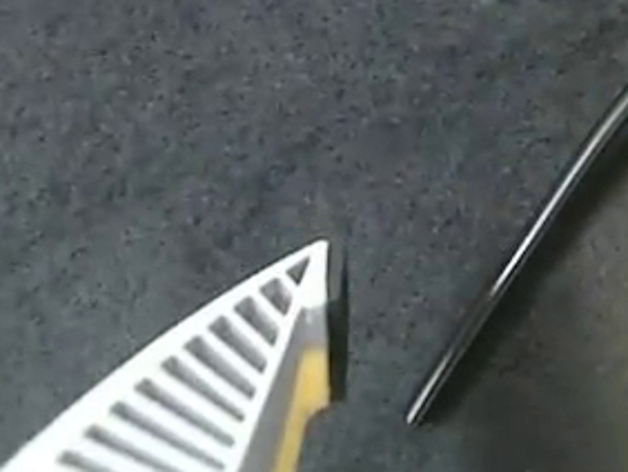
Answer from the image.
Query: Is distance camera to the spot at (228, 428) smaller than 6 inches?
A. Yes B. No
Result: A
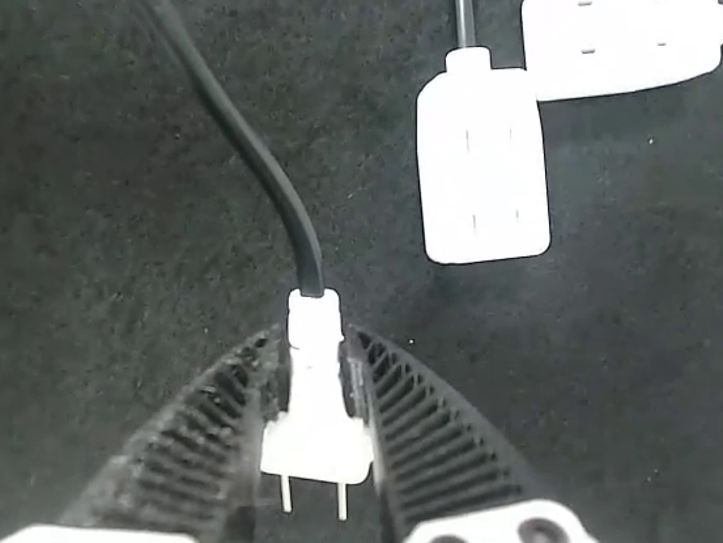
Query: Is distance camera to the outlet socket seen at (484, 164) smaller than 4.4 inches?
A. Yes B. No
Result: B
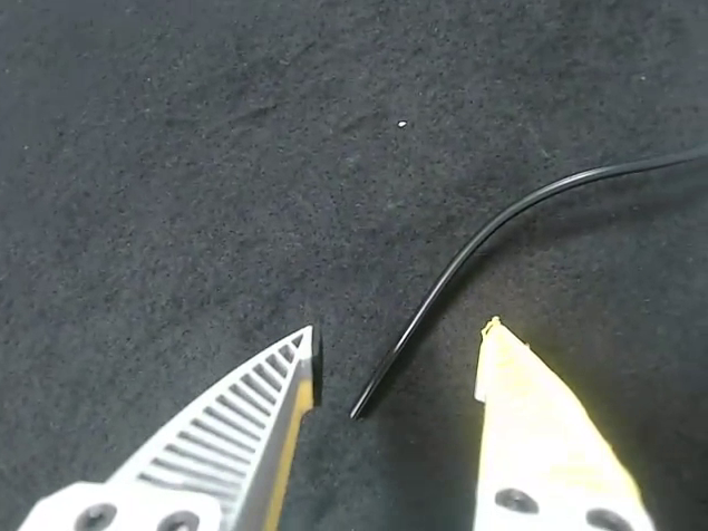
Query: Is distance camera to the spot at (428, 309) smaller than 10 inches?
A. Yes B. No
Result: A
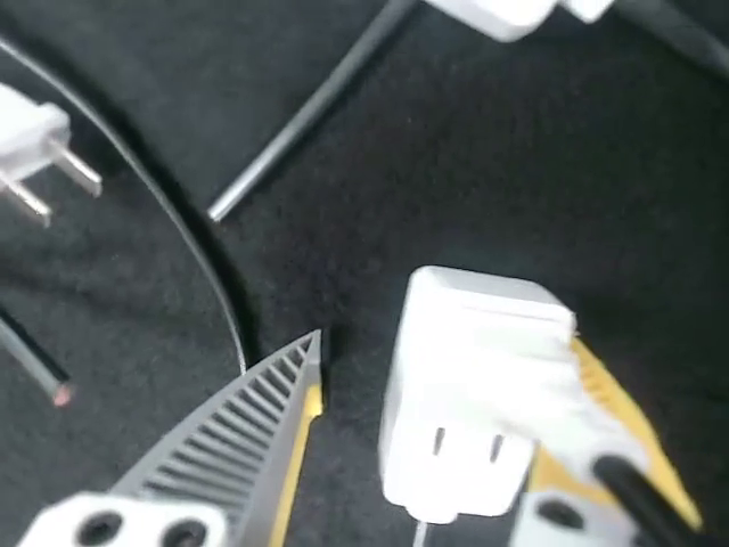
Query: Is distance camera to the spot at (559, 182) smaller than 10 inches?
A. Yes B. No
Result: A
